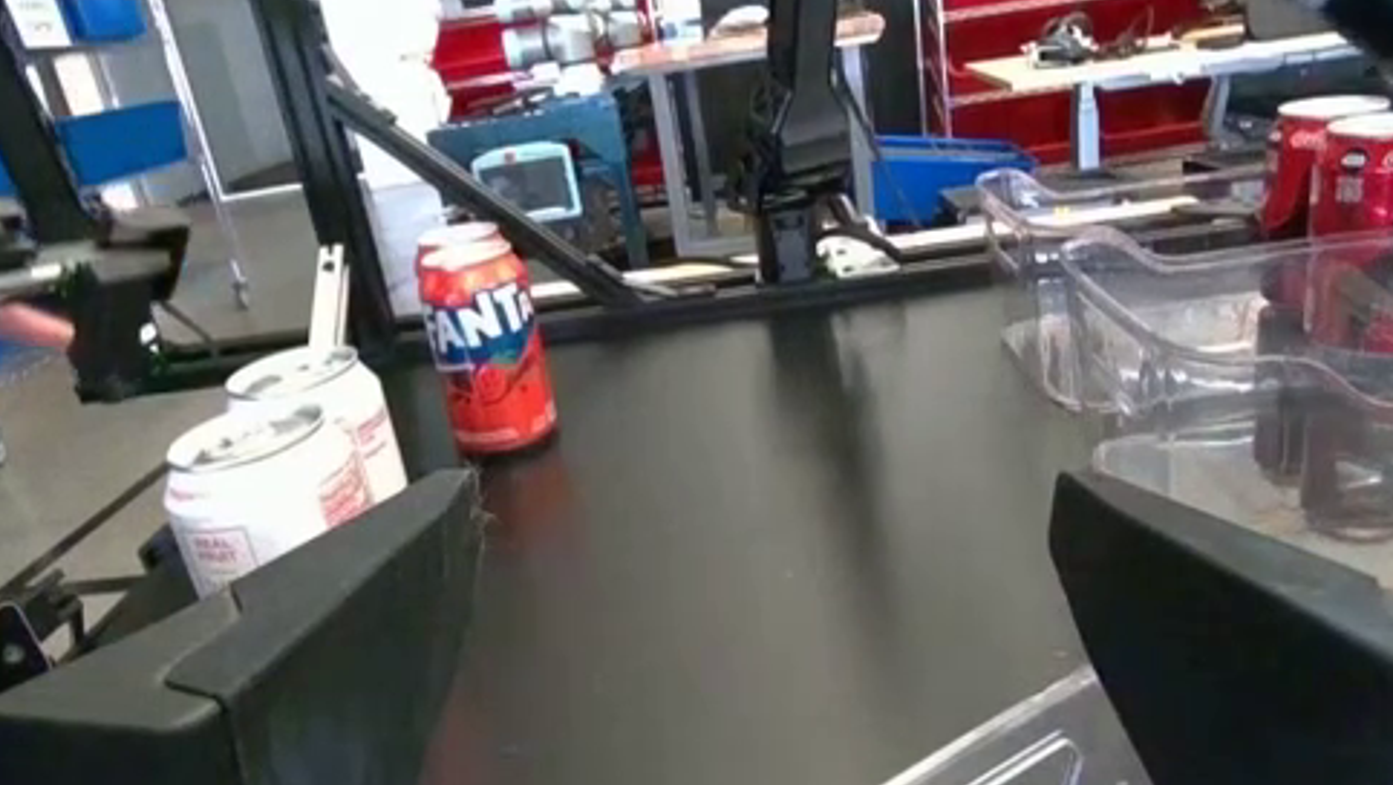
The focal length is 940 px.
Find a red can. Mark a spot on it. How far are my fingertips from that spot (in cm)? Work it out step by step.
Where the fingertips would meet: at (774, 501), depth ≈ 10.9 cm
Red can: at (477, 278), depth ≈ 53.7 cm
Ahead = object depth − fingertip depth = 53.7 − 10.9 = 42.8 cm
Right of the fingertips ≈ -12.9 cm
Down from the fingertips ≈ -5.5 cm
Total distance = √(ahead² + right² + down²) = √(42.8² + (-12.9)² + (-5.5)²) = 45.0 cm
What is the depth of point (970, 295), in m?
0.723
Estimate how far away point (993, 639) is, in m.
0.352
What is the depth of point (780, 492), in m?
0.481
